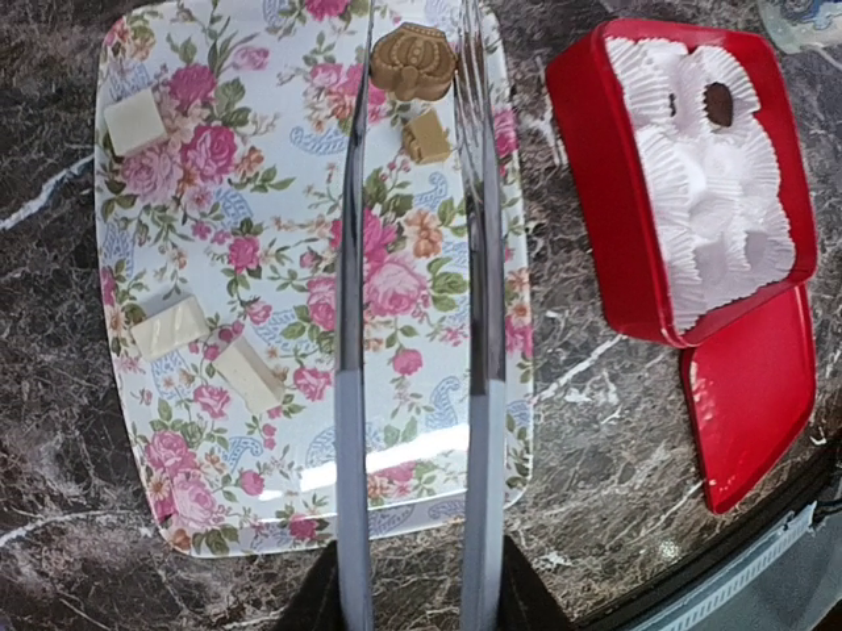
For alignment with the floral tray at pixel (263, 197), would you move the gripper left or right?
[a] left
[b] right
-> [a] left
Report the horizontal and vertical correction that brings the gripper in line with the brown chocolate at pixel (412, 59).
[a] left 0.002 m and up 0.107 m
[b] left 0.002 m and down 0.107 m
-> [a] left 0.002 m and up 0.107 m
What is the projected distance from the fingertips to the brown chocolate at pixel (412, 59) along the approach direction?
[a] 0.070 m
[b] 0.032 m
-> [a] 0.070 m
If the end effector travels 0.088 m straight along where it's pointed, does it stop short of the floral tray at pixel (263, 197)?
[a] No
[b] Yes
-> [b] Yes
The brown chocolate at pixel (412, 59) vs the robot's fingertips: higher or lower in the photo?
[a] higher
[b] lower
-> [a] higher
